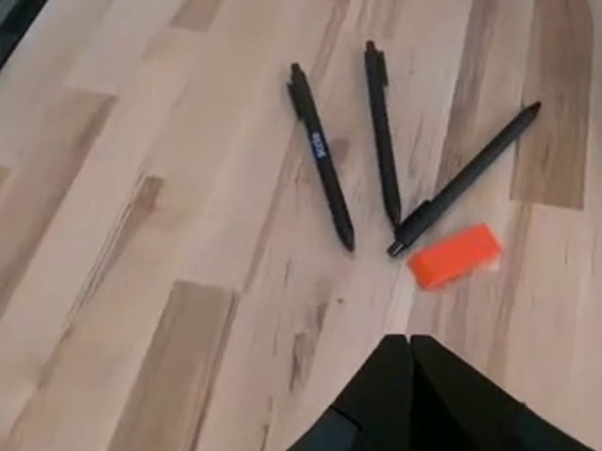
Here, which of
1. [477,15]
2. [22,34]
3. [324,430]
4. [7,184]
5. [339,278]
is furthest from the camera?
[22,34]

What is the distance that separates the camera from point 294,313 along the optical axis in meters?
0.308

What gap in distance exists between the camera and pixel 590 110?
35.3cm

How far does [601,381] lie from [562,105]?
180 mm

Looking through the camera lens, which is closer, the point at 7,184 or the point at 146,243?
the point at 146,243

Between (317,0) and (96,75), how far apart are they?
16.5cm

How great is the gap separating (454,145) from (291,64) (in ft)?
0.406

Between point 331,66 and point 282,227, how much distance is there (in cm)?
12.9

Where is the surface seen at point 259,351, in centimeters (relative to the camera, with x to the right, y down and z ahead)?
(-2.1, 6.6, 30.0)

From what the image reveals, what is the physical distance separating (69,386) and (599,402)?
0.877ft

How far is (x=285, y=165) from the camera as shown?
1.175 ft

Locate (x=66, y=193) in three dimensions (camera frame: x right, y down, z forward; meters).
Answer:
(-0.141, -0.019, 0.365)

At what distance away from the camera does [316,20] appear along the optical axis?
0.420 metres

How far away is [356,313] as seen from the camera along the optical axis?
304mm

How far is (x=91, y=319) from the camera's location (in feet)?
1.052

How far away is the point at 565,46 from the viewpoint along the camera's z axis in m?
0.382

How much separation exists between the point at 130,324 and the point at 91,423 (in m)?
0.053

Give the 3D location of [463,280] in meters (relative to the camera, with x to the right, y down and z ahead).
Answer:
(0.089, 0.030, 0.306)

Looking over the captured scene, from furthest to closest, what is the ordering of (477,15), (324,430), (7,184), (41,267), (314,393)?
(477,15)
(7,184)
(41,267)
(314,393)
(324,430)

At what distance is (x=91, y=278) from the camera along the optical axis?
333mm

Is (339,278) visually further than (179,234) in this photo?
No

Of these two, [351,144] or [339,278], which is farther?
[351,144]

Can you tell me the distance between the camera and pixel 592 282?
29.6 centimetres
